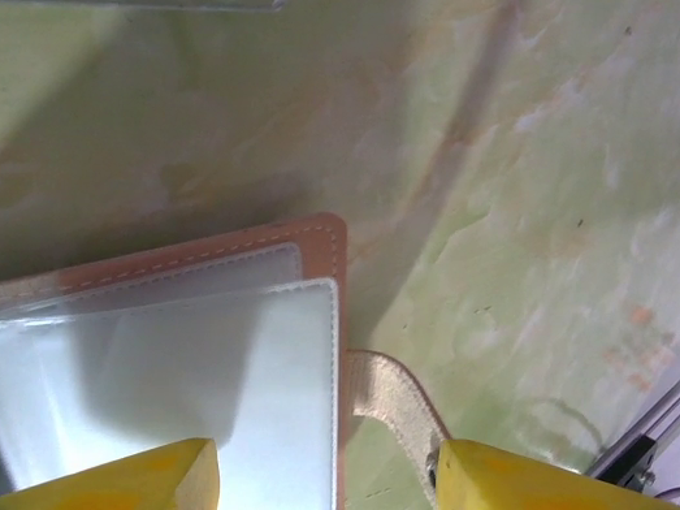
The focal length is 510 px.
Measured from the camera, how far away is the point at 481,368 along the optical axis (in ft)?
0.660

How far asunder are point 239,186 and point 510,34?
0.307 ft

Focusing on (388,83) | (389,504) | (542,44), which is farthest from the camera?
(389,504)

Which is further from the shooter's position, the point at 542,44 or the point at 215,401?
the point at 542,44

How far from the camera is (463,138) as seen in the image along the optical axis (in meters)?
0.149

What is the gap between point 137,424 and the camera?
94 mm

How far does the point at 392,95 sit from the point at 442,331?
84 millimetres

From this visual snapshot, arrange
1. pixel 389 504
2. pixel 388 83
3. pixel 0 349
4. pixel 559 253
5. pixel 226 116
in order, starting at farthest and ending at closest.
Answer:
pixel 559 253
pixel 389 504
pixel 388 83
pixel 226 116
pixel 0 349

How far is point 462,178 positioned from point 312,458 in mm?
90

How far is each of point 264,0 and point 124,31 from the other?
28mm

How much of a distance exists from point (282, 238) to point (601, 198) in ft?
0.553

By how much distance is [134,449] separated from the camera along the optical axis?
0.314 ft

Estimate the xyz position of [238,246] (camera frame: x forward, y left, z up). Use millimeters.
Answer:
(100, 20, 2)

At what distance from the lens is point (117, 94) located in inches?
3.42

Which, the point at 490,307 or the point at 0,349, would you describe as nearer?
the point at 0,349

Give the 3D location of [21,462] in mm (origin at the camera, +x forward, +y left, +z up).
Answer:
(86, 56, -37)

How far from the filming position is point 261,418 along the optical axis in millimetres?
109

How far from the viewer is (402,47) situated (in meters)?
0.124

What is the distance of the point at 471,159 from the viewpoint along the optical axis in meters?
0.155

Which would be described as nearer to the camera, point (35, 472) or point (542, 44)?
point (35, 472)

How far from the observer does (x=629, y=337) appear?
305 mm

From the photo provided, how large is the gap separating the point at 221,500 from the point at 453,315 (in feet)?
0.319

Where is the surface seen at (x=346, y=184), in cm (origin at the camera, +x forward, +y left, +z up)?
(12.6, -0.2, 1.7)
